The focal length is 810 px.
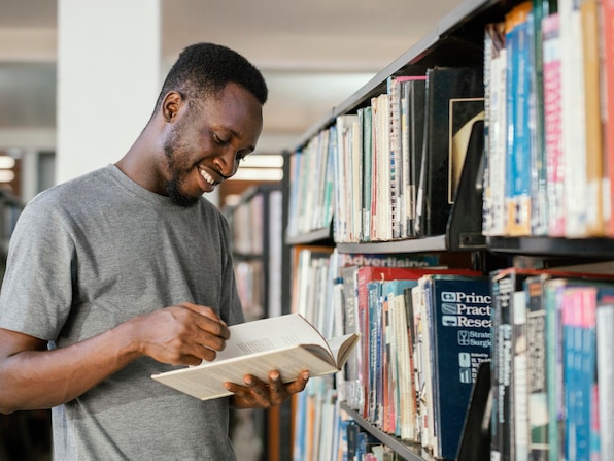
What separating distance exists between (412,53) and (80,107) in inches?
94.8

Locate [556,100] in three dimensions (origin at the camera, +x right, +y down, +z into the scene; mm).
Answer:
(258, -134, 834)

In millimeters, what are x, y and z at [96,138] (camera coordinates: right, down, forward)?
(-885, -385, 3383)

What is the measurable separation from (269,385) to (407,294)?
296 millimetres

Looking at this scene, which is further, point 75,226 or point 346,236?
point 346,236

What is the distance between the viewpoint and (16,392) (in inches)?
51.2

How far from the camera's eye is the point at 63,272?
4.44ft

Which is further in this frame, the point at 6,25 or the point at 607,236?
the point at 6,25

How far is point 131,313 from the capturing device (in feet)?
4.66

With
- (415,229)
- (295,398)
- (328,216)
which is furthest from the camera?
(295,398)

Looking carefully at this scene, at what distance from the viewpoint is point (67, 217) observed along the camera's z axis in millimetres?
1390

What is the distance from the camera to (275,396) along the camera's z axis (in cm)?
146

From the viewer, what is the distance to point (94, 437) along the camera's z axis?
140 centimetres

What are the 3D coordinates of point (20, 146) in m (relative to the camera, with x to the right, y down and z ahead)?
(-2.73, -0.79, 7.65)

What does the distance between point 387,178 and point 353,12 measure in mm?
2990

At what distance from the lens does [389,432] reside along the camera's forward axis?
57.8 inches

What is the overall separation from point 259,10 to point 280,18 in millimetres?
184

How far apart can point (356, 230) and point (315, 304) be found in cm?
66

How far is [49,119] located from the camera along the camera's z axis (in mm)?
7224

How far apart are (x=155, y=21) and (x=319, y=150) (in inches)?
63.3

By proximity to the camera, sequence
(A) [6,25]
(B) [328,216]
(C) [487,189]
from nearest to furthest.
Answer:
(C) [487,189] < (B) [328,216] < (A) [6,25]

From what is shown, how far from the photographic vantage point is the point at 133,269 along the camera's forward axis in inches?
56.8

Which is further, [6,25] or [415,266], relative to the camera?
[6,25]
